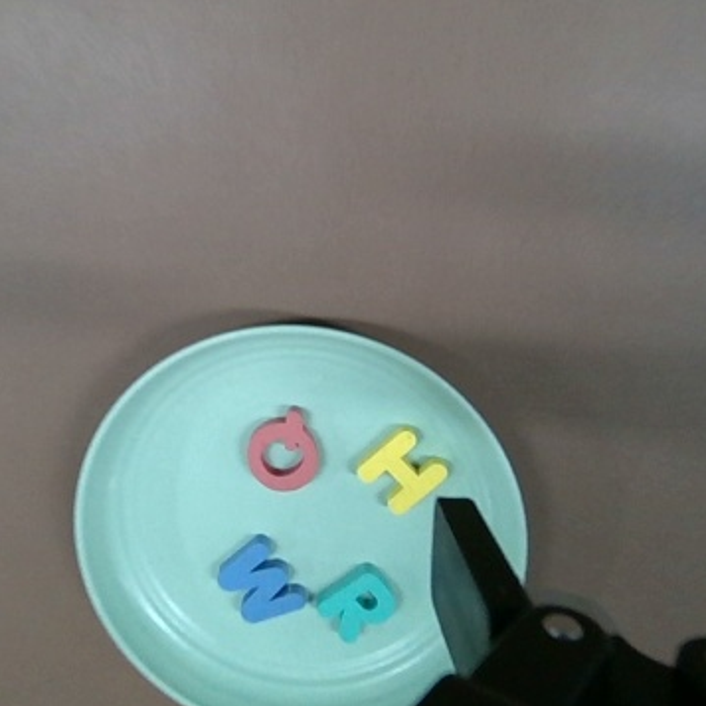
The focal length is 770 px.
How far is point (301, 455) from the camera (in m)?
0.35
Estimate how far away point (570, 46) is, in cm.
31.4
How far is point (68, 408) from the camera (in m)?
0.37
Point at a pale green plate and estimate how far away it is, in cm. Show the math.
Position in the image: (169, 499)
Edge pixels: (76, 518), (523, 518)
Size in the image = 523 − 76 = 447 px
Real size ≈ 19.7 cm
Distance = focal length × real size ÷ size in the image = 770 × 19.7 ÷ 447 = 33.9 cm
